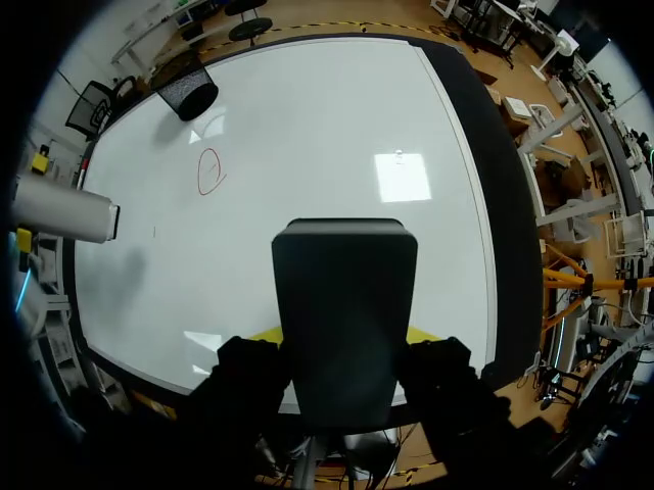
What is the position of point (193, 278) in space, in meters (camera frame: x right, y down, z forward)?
(-0.179, 0.040, 0.218)

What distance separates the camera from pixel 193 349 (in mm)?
208

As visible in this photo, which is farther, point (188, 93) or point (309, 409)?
point (188, 93)

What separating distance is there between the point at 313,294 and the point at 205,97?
0.36 metres

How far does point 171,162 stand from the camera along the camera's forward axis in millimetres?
233

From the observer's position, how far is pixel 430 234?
225 mm

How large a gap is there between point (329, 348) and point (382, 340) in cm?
2.2

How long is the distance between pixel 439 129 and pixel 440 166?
63 mm

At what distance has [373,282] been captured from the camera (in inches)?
2.90

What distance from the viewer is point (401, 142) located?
0.24m

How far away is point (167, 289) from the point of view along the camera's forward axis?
21.5 cm

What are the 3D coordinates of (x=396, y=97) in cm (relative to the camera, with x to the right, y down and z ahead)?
(8.1, -20.9, 24.4)

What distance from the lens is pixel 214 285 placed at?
21.7 centimetres

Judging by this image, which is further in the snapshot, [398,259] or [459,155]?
[459,155]

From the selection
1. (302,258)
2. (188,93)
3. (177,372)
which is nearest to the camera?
(302,258)

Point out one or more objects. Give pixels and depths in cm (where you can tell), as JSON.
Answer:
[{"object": "whiteboard", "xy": [337, 134], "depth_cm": 23.6}, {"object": "eraser", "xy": [346, 317], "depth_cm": 7.7}, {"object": "probe", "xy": [61, 209]}]

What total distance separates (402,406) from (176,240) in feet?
1.18

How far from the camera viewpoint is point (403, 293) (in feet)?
0.25
